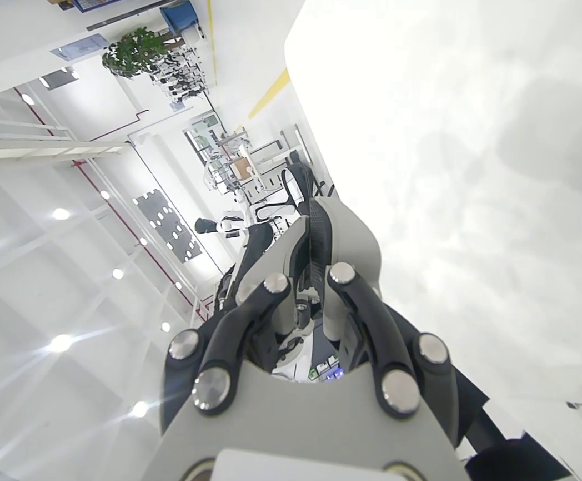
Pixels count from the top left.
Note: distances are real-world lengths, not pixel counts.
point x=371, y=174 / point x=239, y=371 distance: 321 mm
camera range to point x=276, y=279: 90 mm
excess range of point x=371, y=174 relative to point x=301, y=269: 220 mm
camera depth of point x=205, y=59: 4723 mm
